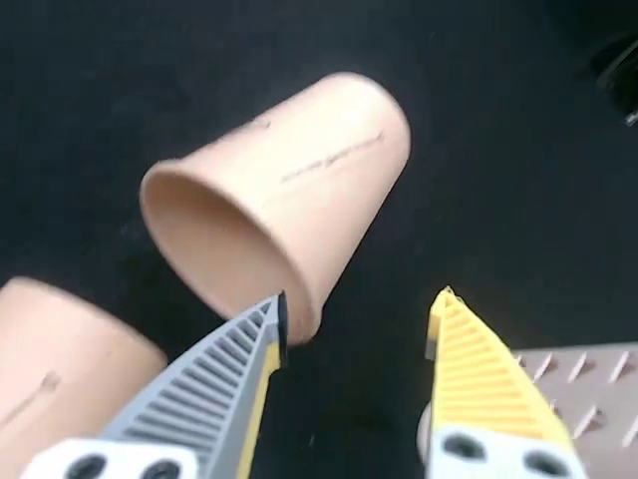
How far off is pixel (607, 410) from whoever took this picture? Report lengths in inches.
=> 5.6 inches
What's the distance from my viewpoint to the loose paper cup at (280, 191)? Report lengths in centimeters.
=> 12.6 centimeters
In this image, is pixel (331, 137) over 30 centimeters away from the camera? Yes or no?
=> no
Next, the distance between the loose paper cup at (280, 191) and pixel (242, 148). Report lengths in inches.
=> 0.8 inches
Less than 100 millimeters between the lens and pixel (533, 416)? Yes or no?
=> yes
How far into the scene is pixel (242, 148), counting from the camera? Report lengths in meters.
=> 0.134 meters
